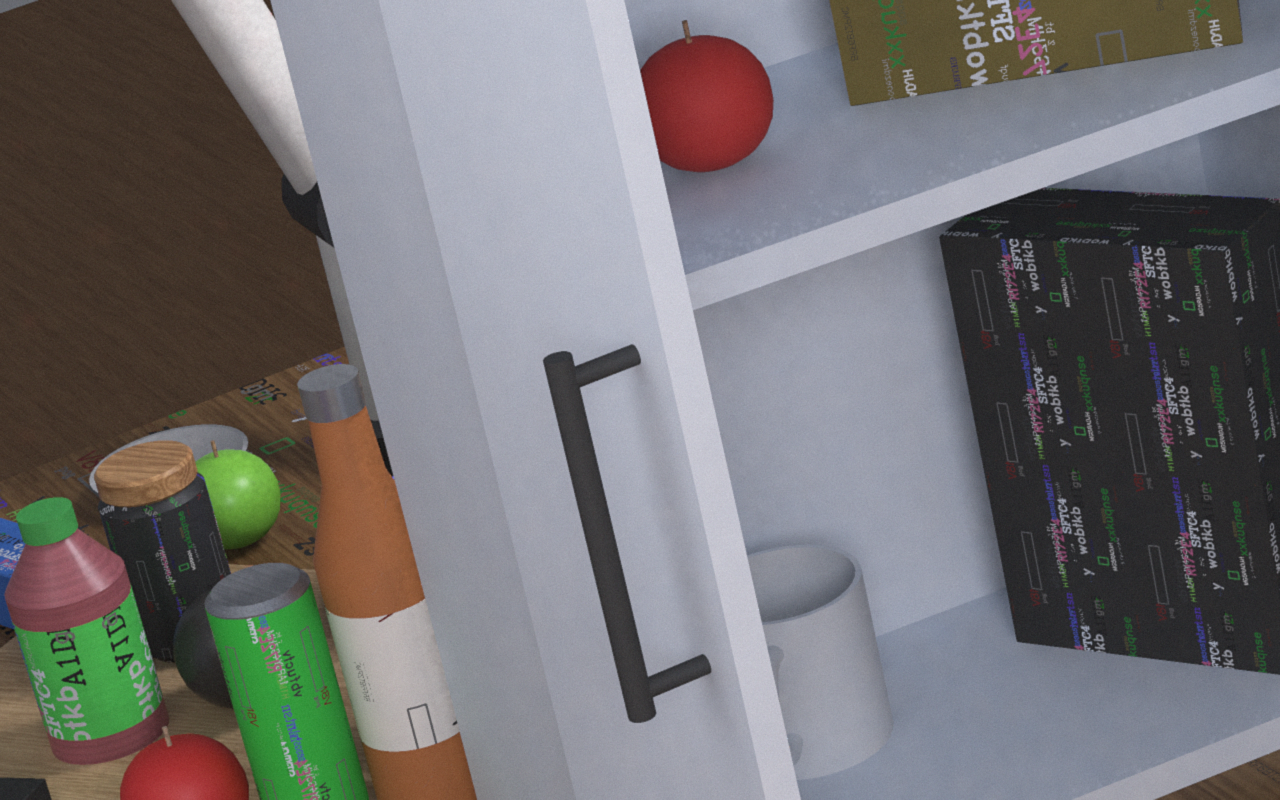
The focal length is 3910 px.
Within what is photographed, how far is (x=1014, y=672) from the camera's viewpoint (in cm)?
193.0

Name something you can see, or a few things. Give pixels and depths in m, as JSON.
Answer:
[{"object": "jar", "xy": [161, 533], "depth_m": 2.133}, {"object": "bottle", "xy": [82, 640], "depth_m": 2.051}]

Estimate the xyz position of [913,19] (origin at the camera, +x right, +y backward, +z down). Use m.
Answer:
(0.124, -1.777, -0.173)

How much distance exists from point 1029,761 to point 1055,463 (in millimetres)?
148

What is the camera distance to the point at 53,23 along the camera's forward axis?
6.593 m

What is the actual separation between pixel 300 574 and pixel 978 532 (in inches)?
13.72

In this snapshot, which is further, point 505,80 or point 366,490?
point 366,490

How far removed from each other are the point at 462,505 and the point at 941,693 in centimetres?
30.4

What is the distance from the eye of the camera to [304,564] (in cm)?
226.0

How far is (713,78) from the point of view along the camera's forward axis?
67.90 inches

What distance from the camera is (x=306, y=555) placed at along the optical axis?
2271 mm

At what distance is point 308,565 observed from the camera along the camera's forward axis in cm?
225.8

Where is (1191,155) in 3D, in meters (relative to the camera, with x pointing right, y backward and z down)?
(0.278, -1.977, -0.123)

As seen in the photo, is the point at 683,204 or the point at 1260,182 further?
the point at 1260,182

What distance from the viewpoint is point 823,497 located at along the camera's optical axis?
195.9 centimetres

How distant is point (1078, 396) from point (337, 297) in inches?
23.46

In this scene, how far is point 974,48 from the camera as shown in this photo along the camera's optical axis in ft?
5.840
